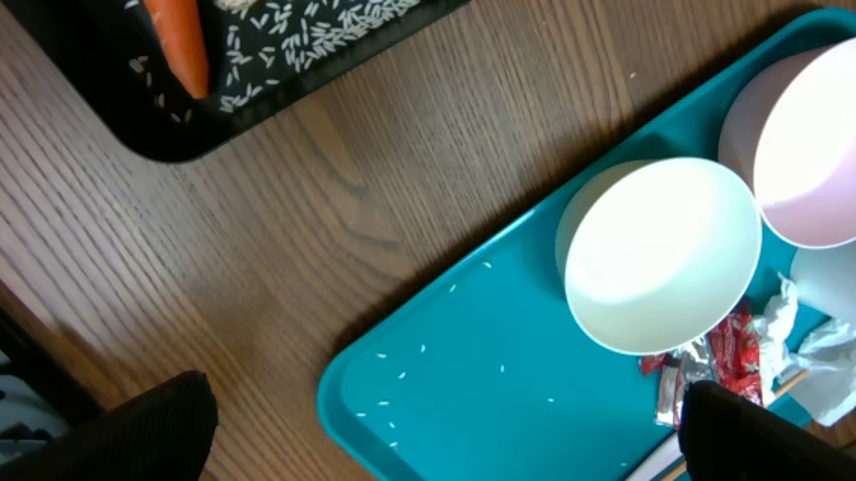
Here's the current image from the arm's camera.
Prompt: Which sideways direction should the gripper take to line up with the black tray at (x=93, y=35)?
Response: left

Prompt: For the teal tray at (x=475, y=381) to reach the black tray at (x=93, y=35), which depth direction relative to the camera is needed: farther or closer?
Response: closer

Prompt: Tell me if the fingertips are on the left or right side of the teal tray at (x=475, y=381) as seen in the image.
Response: left

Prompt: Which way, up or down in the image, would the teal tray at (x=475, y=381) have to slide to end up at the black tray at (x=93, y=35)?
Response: up

